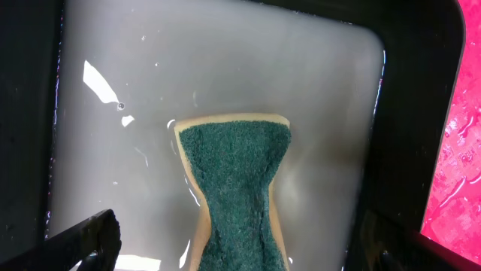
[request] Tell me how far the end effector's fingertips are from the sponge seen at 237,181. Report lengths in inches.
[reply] Approximately 0.9in.
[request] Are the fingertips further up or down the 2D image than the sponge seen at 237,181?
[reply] Down.
